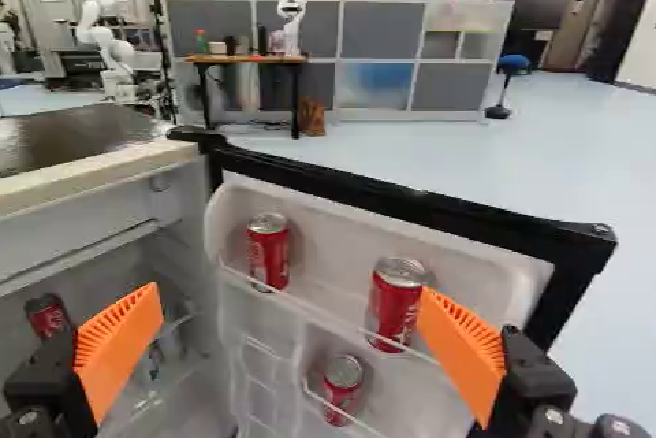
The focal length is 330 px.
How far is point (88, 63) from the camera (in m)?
5.266
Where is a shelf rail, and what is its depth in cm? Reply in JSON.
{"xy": [306, 308], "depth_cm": 42.9}
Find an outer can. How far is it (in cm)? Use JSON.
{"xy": [395, 303], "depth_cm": 35.2}
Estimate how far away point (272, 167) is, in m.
0.427
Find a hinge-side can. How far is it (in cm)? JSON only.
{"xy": [267, 251], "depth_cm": 42.4}
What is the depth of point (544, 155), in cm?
286.8
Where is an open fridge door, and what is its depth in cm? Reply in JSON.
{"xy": [390, 201], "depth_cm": 35.6}
